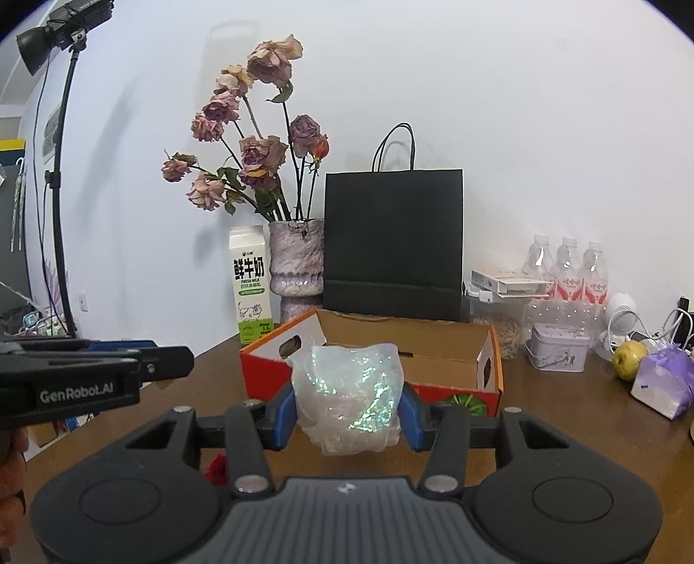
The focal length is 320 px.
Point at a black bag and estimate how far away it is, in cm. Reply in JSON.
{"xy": [394, 227], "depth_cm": 53.6}
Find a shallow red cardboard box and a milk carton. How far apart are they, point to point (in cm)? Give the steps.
Shallow red cardboard box: pixel (449, 359), depth ≈ 53.8 cm
Milk carton: pixel (247, 241), depth ≈ 59.3 cm
Difference in the image plane ≈ 43.1 cm
Depth difference = 59.3 − 53.8 = 5.5 cm
Straight-line distance = √(difference in the image plane² + depth difference²) = √(43.1² + 5.5²) = 43.4 cm
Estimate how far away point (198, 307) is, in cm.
88.8
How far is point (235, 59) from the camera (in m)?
0.643
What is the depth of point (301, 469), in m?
0.299
